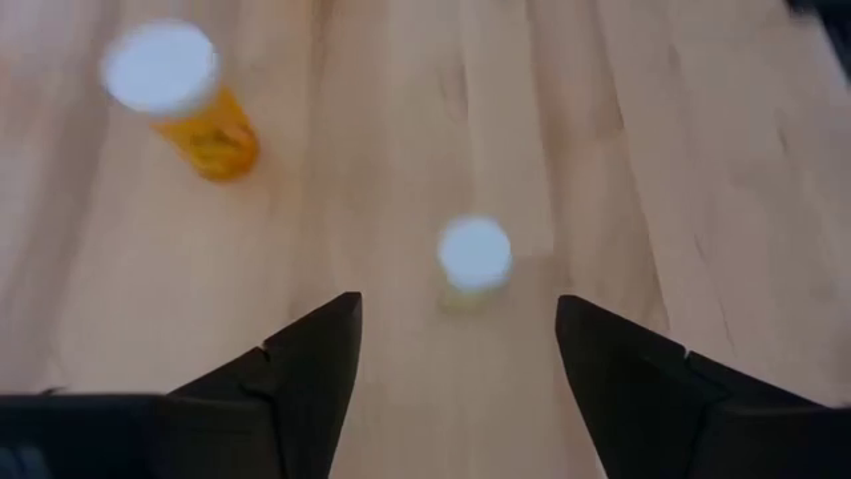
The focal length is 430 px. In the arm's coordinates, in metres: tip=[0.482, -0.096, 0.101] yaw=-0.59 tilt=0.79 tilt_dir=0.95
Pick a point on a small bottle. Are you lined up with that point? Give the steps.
Small bottle: at (161, 65)
Where the gripper would land if lowered vertically: (447, 377)
Error right in the picture ≈ -0.120 m
Error up in the picture ≈ 0.112 m
Picture right, in the arm's axes = (cos(yaw), sin(yaw)) = (cos(-0.59), sin(-0.59)) = (0.831, -0.556)
Picture up, in the arm's axes = (-sin(yaw), cos(yaw)) = (0.556, 0.831)
Move = error right × picture right + error up × picture up = -0.120 × (0.831, -0.556) + 0.112 × (0.556, 0.831) = (-0.037, 0.160) m
Goal = tip + move = (0.482, -0.096) + (-0.037, 0.160) = (0.445, 0.064) m
Length of the move = √((-0.037)² + 0.160²) = 0.164 m
Lined up (within 0.02 m)? 0.164 ≥ 0.02, so no
